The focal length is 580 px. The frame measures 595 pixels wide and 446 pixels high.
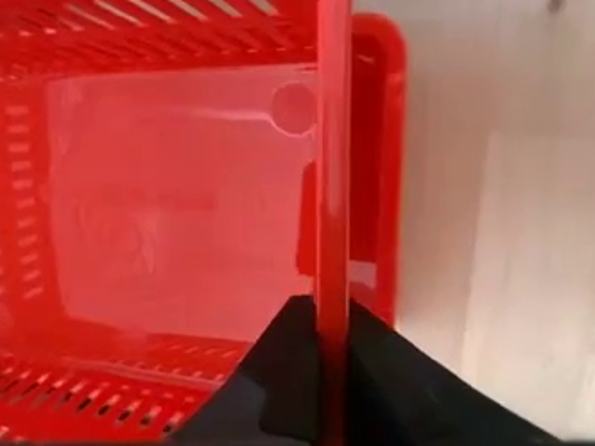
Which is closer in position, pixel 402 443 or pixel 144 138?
pixel 402 443

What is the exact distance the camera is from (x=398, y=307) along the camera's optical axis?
190mm

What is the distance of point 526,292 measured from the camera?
17.4cm

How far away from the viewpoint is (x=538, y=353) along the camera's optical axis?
177 mm

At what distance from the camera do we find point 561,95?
0.158m

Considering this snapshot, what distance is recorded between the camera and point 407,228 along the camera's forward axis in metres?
0.183

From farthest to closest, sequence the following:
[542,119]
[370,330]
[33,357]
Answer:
[33,357] > [542,119] > [370,330]

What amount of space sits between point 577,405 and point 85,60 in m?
0.181

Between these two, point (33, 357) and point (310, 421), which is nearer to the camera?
point (310, 421)

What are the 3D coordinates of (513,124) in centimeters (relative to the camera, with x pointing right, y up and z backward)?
(6.0, 2.7, -16.4)

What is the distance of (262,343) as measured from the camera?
0.277 feet

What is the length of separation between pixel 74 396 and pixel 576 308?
156 millimetres

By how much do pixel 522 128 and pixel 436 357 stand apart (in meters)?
0.077

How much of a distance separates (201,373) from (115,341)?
1.41 inches

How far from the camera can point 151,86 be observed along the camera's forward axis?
0.183m

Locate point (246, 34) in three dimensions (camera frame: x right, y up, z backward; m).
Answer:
(-0.012, 0.045, -0.139)

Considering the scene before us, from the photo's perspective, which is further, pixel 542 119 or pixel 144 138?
pixel 144 138

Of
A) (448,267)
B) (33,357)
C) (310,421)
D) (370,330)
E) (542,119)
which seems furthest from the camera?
(33,357)

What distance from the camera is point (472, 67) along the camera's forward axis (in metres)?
0.164

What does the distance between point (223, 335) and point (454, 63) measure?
0.110 metres

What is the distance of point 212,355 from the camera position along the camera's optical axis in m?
0.191

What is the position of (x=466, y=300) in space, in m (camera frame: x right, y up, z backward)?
(0.052, -0.024, -0.181)

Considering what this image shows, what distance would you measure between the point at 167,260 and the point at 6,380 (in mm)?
69
